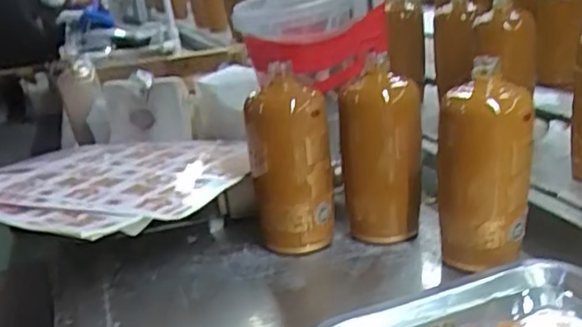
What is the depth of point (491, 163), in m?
0.558
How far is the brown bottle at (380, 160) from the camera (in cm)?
68.4
